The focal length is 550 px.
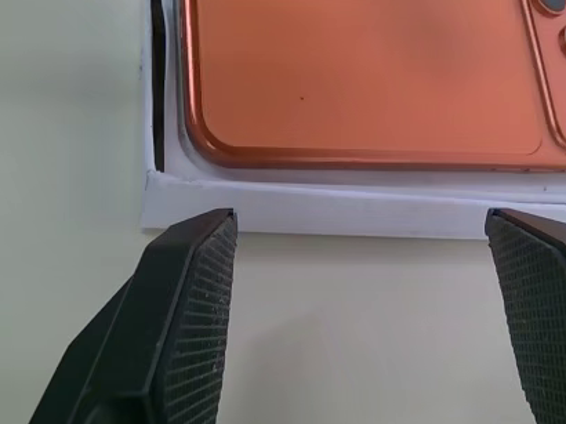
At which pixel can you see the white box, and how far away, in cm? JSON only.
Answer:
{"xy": [405, 213], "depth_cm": 15.6}

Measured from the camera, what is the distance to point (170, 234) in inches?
3.29

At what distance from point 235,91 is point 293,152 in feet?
0.071

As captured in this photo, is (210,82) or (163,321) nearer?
(163,321)

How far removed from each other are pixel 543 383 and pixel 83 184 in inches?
4.82

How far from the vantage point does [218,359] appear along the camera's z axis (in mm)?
83

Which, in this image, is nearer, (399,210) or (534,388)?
(534,388)

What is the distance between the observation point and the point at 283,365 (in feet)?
0.427

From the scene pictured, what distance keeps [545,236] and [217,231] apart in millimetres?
51

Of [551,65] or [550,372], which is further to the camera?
[551,65]

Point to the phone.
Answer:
[365, 51]

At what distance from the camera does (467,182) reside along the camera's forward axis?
0.165 metres

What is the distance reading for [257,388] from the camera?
122 millimetres

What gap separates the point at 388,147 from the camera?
0.149 metres

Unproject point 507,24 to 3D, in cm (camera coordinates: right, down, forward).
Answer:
(8.0, -6.7, 18.5)

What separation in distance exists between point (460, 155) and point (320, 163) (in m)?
0.046

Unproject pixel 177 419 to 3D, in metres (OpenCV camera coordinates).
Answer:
(-0.012, 0.024, 0.064)

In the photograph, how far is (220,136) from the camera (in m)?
0.135

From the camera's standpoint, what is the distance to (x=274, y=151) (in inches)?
5.43
